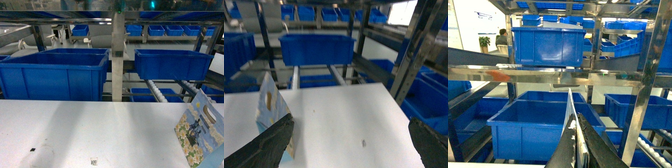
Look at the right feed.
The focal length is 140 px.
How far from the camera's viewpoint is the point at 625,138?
0.480m

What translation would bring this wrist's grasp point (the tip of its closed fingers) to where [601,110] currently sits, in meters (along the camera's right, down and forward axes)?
(0.323, 0.179, 1.127)

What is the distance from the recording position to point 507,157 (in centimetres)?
57.3

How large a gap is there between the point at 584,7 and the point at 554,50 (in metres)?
0.436

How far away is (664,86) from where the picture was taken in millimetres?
402

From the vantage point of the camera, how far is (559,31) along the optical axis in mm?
649

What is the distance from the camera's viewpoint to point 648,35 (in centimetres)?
36.8

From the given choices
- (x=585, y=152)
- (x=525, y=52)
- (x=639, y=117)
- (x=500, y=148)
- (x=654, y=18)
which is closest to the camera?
(x=585, y=152)

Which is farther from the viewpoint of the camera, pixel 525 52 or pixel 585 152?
pixel 525 52

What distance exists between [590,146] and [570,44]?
63.9 cm

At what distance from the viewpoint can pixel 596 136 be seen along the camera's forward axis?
75mm

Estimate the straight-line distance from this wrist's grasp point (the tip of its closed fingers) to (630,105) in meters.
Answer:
0.408

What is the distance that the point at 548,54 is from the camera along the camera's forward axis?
0.680 meters

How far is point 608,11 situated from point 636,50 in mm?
393

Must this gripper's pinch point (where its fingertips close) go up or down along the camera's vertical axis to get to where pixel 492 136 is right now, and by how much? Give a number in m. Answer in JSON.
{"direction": "down", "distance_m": 0.172}

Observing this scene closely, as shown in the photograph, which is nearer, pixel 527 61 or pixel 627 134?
pixel 627 134

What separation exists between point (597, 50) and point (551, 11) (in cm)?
40.9

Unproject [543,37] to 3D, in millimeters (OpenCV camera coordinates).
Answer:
(-96, -230, 659)

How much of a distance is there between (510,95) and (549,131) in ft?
2.468

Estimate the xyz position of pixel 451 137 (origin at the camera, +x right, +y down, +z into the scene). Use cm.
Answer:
(-40.1, 18.2, 50.3)

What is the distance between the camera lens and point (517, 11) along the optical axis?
0.962 metres

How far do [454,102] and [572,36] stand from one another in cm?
60.4

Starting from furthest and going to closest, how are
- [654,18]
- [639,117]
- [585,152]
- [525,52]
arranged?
1. [525,52]
2. [639,117]
3. [654,18]
4. [585,152]

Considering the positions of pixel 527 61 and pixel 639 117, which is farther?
pixel 527 61

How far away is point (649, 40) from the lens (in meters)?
0.365

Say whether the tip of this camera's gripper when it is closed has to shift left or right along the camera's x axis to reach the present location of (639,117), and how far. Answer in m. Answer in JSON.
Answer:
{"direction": "right", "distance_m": 0.226}

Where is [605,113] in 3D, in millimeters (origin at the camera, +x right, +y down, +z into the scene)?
(355, 230, 1214)
